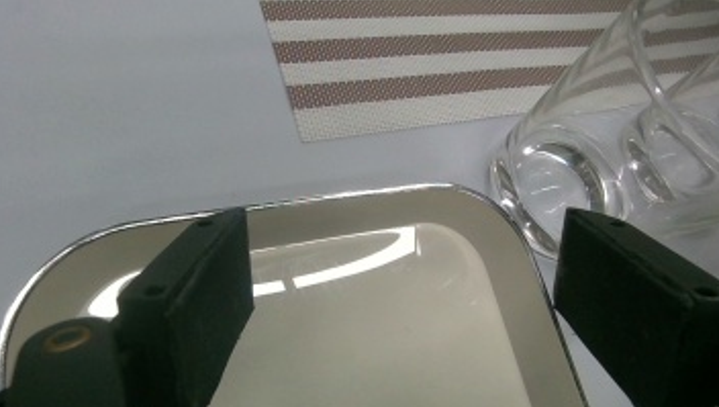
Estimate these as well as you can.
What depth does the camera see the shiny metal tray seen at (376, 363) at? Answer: Roughly 14.7 cm.
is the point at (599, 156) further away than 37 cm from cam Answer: No.
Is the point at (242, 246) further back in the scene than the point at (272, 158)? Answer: No.
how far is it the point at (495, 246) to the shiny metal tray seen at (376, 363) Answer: Roughly 5.8 cm.
